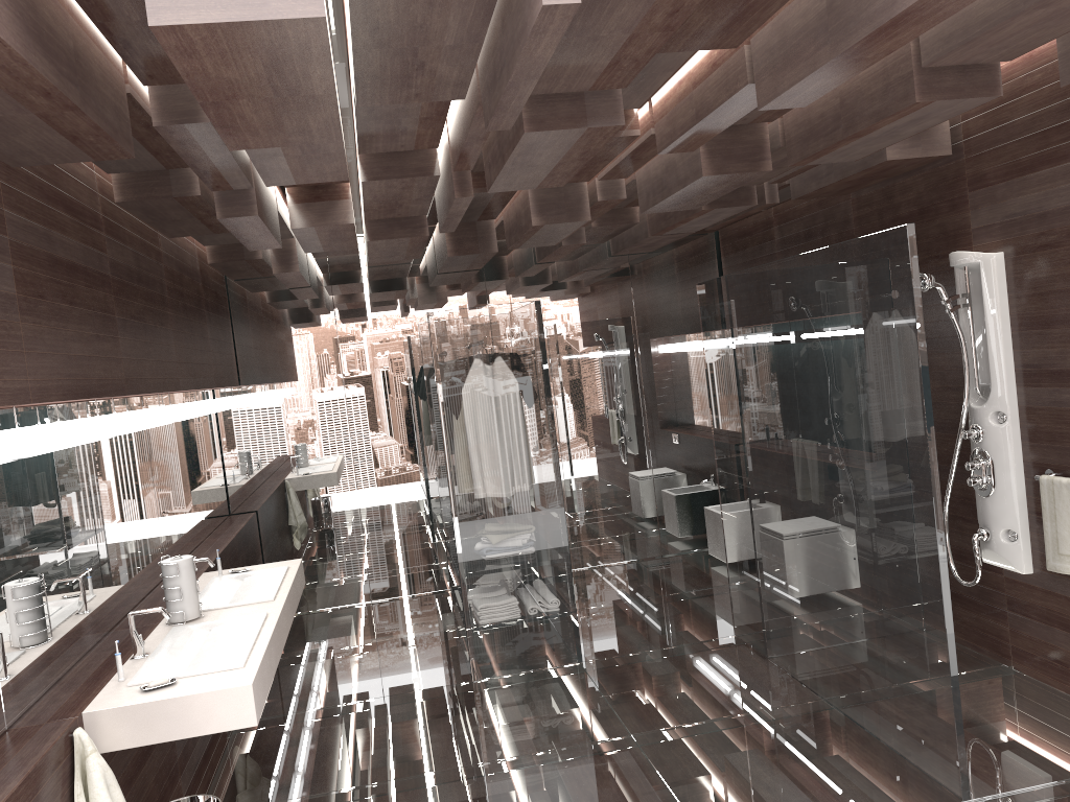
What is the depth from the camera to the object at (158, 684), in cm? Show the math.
Edge pixels: (139, 689), (177, 680)
True span across the line of sight ≈ 11.9 cm
Apparent span = √((177 − 139)² + (689 − 680)²) = 39 px
Focal length ≈ 930 px
Depth = focal length × true span ÷ apparent span = 930 × 11.9 ÷ 39 = 283.8 cm
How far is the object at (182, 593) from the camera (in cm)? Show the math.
Edge pixels: (176, 555), (184, 622)
True span across the line of sight ≈ 27.1 cm
Apparent span = √((184 − 176)² + (622 − 555)²) = 67 px
Depth = focal length × true span ÷ apparent span = 930 × 27.1 ÷ 67 = 376.2 cm
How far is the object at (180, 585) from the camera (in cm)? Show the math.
Edge pixels: (177, 555), (185, 622)
True span across the line of sight ≈ 27.1 cm
Apparent span = √((185 − 177)² + (622 − 555)²) = 67 px
Depth = focal length × true span ÷ apparent span = 930 × 27.1 ÷ 67 = 376.2 cm
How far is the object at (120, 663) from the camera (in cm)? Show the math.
Edge pixels: (115, 640), (121, 682)
True span across the line of sight ≈ 13.6 cm
Apparent span = √((121 − 115)² + (682 − 640)²) = 42 px
Depth = focal length × true span ÷ apparent span = 930 × 13.6 ÷ 42 = 301.1 cm
